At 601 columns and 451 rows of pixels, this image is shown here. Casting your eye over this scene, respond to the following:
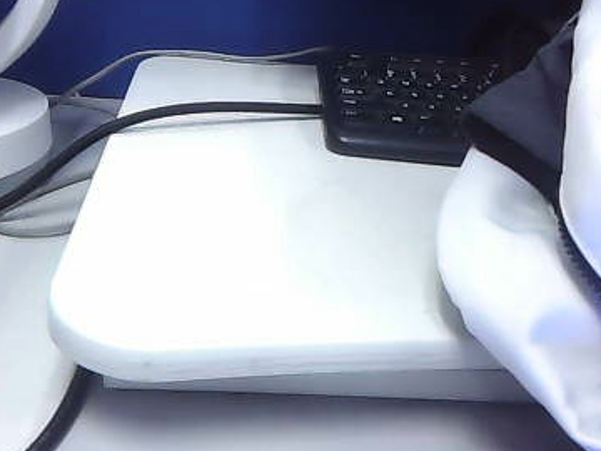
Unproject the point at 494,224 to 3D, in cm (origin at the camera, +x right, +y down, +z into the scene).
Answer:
(8.6, -0.1, 34.3)

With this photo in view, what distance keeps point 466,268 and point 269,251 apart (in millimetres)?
106

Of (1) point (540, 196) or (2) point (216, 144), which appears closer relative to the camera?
(1) point (540, 196)

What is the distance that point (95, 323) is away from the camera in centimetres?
31.8

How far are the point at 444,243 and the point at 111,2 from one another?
492 millimetres

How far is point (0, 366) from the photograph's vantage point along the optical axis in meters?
0.375

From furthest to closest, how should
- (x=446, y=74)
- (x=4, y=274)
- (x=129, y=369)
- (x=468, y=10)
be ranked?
(x=468, y=10) → (x=446, y=74) → (x=4, y=274) → (x=129, y=369)

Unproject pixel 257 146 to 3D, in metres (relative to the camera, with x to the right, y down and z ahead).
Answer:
(-0.029, -0.055, 0.517)

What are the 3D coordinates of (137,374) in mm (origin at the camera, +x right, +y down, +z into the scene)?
(-67, 61, 310)

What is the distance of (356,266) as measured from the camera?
1.259 ft

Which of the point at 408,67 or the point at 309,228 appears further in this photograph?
the point at 408,67

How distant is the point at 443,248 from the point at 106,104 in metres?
0.467

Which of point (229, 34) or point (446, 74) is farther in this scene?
point (229, 34)

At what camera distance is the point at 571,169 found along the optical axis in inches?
11.81

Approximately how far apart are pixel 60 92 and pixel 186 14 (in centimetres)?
15.1

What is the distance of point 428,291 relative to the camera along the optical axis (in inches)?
14.46

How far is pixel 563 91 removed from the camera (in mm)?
369

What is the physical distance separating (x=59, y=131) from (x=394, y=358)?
0.427 m

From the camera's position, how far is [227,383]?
34.2 cm

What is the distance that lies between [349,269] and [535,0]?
0.455m

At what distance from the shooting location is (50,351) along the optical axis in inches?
15.34

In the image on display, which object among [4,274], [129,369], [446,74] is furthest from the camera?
[446,74]

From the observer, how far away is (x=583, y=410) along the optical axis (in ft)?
0.962
